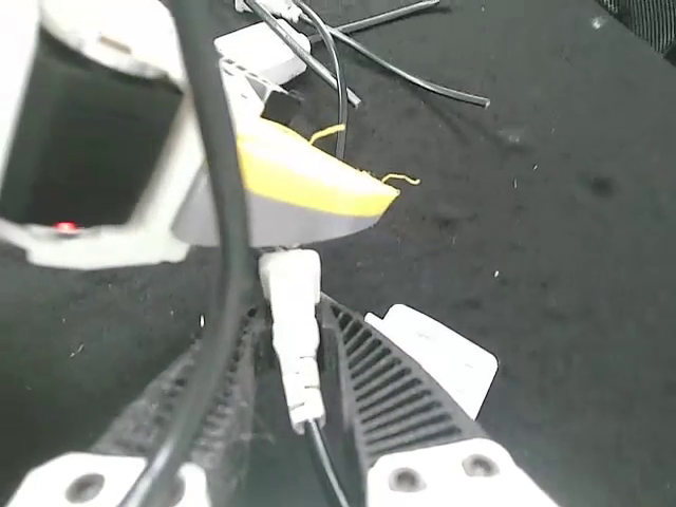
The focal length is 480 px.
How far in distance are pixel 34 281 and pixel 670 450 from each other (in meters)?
0.288

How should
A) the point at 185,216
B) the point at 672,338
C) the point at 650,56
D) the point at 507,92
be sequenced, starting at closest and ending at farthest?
the point at 185,216 < the point at 672,338 < the point at 507,92 < the point at 650,56

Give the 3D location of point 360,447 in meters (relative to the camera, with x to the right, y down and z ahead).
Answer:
(0.005, 0.034, 0.082)

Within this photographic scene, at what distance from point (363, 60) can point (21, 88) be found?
255 millimetres

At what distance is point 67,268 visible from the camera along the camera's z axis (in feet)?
0.672

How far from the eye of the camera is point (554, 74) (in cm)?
33.7

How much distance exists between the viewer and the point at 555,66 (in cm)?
34.2

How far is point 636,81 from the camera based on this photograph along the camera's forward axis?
353 mm

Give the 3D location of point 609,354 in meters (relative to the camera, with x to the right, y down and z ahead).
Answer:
(0.135, 0.053, 0.235)

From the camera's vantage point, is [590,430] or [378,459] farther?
[590,430]

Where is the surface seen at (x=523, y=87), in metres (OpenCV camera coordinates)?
(0.128, -0.107, 0.323)

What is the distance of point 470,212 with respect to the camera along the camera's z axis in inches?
10.23

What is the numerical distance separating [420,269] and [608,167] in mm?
156

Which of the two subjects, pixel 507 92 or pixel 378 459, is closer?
pixel 378 459

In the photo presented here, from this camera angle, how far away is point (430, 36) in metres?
0.329

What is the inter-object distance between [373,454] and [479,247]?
7.33 inches

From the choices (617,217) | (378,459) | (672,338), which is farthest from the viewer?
(617,217)

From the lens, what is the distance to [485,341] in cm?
22.5

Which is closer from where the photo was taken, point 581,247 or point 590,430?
point 590,430

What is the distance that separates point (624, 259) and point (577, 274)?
35 mm

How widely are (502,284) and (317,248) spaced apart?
0.095 m

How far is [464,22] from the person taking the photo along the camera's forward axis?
1.134 ft

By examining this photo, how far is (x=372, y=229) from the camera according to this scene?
24.1 cm
